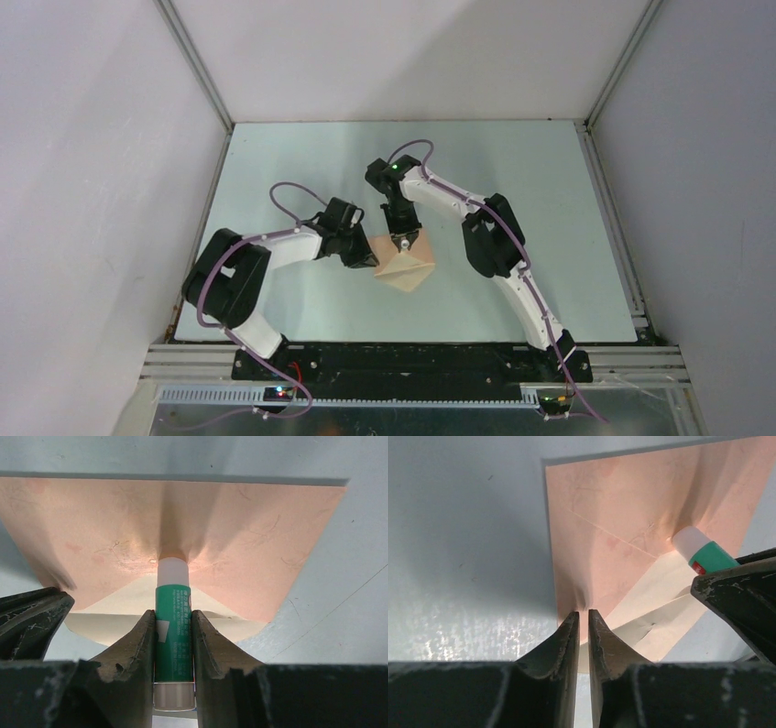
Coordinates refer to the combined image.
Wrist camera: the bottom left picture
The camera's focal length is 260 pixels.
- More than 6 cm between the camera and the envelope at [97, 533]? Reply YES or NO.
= YES.
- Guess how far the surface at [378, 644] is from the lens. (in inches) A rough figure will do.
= 9
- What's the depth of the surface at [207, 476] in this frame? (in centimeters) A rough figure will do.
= 11
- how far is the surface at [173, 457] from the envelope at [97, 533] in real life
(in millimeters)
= 56
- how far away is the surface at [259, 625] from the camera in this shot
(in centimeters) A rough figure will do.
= 20
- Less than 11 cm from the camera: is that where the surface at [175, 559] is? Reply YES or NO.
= NO.
